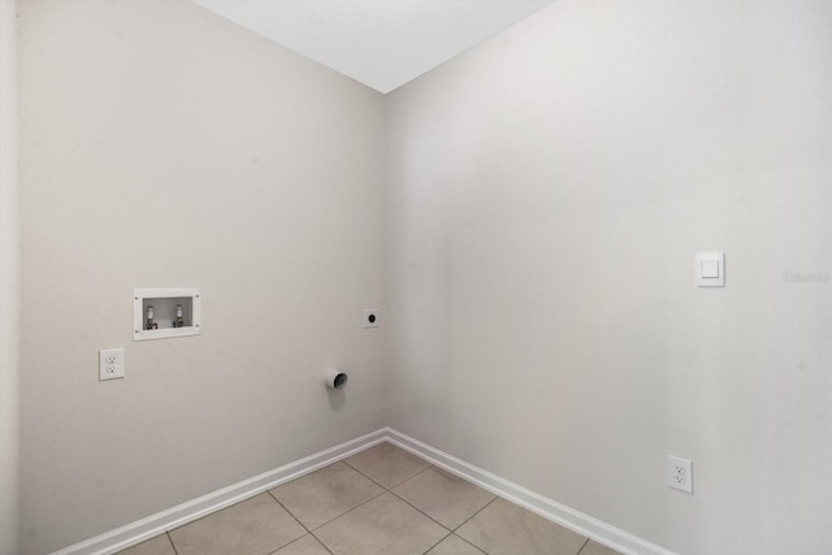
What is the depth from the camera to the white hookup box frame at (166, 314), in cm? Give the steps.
Edges: (133, 314), (200, 314)
True size parallel to the image plane ≈ 28.7 cm
Size in pixels = 200 − 133 = 67 px
Focal length ≈ 350 px
Distance from the camera = focal length × true size ÷ size in pixels = 350 × 28.7 ÷ 67 = 149.9 cm
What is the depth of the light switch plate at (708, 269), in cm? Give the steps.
Edges: (710, 251), (710, 287)
True size parallel to the image plane ≈ 11.9 cm
Size in pixels = 287 − 251 = 36 px
Distance from the camera = focal length × true size ÷ size in pixels = 350 × 11.9 ÷ 36 = 115.7 cm
